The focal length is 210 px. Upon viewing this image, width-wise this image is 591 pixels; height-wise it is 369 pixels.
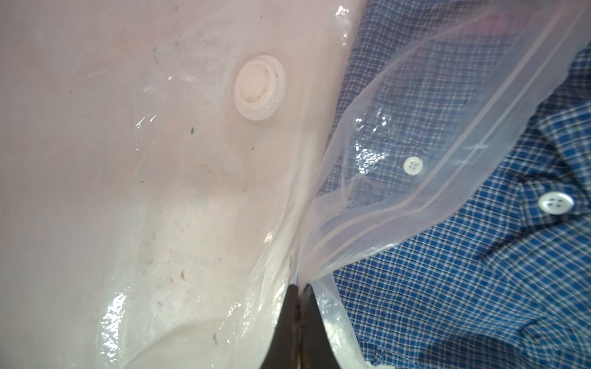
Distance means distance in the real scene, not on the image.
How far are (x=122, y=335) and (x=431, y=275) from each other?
0.280 meters

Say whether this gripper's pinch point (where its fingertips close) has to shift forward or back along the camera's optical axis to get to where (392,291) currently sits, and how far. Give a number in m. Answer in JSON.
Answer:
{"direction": "forward", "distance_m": 0.060}

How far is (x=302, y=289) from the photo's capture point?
0.088 meters

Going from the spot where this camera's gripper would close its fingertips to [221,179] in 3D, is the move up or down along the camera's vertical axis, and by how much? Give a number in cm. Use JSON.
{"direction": "up", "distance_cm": 5.2}

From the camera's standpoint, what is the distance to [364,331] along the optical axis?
0.160m

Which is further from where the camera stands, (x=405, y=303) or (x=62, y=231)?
(x=62, y=231)

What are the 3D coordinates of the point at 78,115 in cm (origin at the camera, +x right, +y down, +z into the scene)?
(-21.7, -6.1, 20.6)

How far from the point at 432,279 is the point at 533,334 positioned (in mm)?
59

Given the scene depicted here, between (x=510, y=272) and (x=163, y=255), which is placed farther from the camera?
(x=163, y=255)

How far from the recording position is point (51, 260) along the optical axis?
0.205 metres

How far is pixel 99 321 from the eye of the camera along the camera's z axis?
0.201 metres

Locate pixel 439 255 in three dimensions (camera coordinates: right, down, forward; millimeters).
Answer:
(100, 48, 143)

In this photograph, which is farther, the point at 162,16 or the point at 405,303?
the point at 162,16

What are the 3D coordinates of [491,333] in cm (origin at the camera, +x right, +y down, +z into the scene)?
(13.1, 9.5, 13.7)

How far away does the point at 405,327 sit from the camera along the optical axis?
15.2cm

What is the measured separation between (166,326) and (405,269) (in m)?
0.220

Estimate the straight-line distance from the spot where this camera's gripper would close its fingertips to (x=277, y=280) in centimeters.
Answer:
10.5

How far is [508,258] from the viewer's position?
5.03 inches

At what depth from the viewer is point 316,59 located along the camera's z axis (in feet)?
0.632

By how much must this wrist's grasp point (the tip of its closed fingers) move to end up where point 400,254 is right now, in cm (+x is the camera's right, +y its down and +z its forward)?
(7.8, 0.0, 5.7)

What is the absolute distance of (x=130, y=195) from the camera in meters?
0.202

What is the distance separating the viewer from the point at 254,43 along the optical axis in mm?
198

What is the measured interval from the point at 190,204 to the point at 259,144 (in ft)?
0.283

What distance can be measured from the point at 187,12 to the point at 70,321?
12.09 inches

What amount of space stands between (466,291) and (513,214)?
55 millimetres
